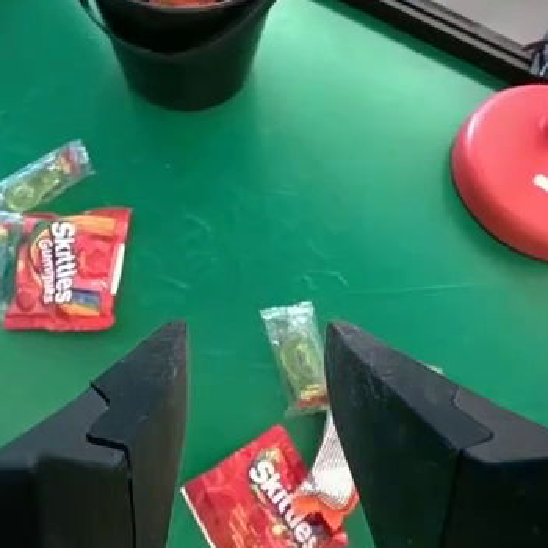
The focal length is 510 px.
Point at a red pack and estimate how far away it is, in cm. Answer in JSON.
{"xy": [72, 249], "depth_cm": 35.2}
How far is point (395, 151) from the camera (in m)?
0.408
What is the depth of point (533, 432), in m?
0.062
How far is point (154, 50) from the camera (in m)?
0.336
